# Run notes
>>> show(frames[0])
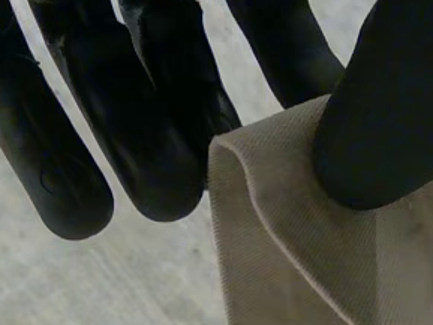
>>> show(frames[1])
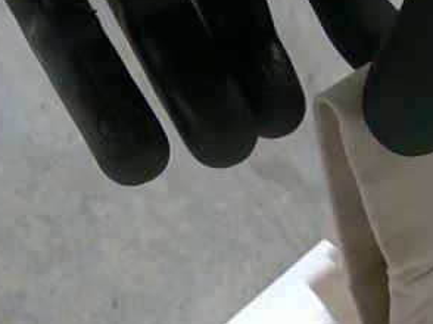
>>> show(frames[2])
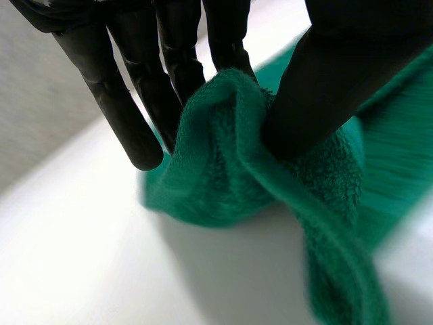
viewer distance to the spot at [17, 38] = 50 centimeters
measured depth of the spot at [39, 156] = 57 centimeters
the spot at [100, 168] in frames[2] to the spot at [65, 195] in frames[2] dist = 5 centimeters
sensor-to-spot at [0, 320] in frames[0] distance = 71 centimeters
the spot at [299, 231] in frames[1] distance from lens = 70 centimeters
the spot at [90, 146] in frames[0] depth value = 79 centimeters
